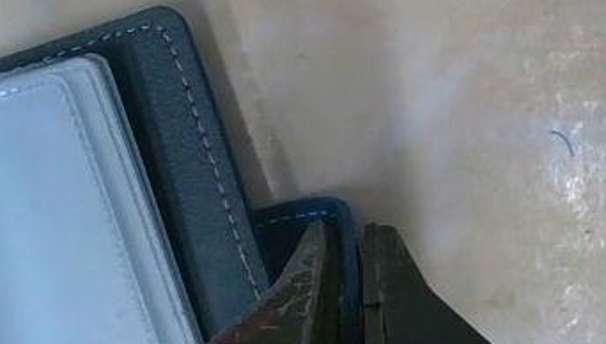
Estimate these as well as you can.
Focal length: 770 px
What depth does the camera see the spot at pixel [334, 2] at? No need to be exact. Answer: approx. 14 centimetres
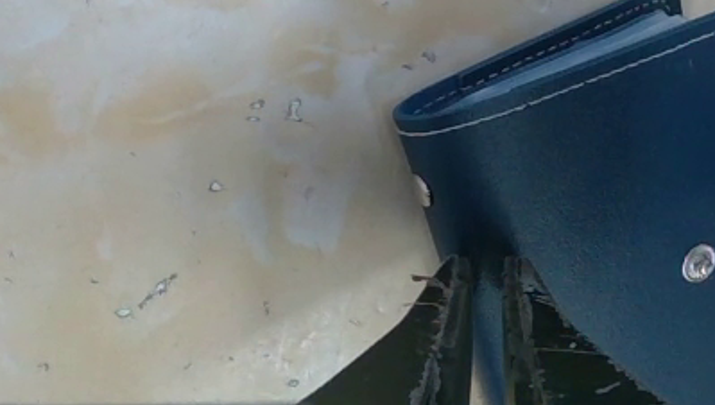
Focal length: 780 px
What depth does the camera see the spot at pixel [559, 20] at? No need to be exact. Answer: approx. 16 centimetres
